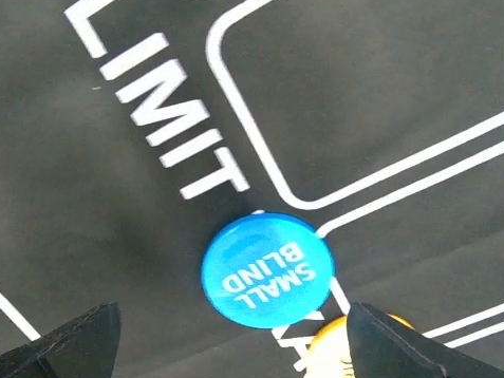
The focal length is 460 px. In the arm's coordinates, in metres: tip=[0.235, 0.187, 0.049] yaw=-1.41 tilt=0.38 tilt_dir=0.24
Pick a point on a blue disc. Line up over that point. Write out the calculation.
Blue disc: at (266, 270)
Going straight down, the gripper lands at: (234, 267)
Offset right in the image: about 0.013 m
Offset up in the image: about -0.002 m
Image right, in the arm's axes = (cos(yaw), sin(yaw)) = (cos(-1.41), sin(-1.41)) = (0.160, -0.987)
Image up, in the arm's axes = (-sin(yaw), cos(yaw)) = (0.987, 0.160)
Move = offset right * image right + offset up * image up = 0.013 * (0.160, -0.987) + (-0.002) * (0.987, 0.160) = (0.000, -0.013) m
Goal = tip + move = (0.235, 0.187) + (0.000, -0.013) = (0.235, 0.174) m
Length of the move = sqrt(0.000^2 + (-0.013)^2) = 0.013 m
Lined up already (within 0.02 m)? 0.013 < 0.02, so yes
